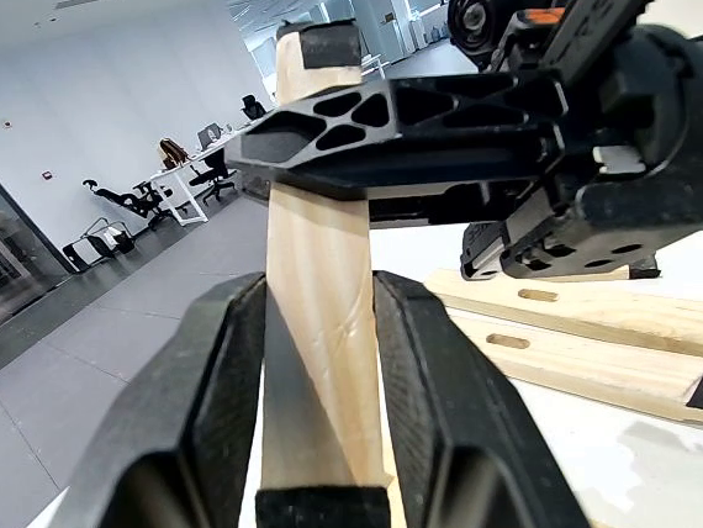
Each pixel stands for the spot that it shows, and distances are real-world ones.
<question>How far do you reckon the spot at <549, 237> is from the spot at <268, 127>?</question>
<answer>My estimate is 87mm.</answer>
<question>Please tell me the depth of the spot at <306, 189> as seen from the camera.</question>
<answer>The depth is 104mm.</answer>
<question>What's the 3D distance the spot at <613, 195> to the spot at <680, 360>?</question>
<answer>My estimate is 230mm.</answer>
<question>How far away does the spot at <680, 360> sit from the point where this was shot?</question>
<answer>About 245mm.</answer>
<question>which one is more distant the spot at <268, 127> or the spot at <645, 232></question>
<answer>The farther one is the spot at <268, 127>.</answer>
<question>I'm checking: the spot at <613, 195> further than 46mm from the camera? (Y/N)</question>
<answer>Y.</answer>
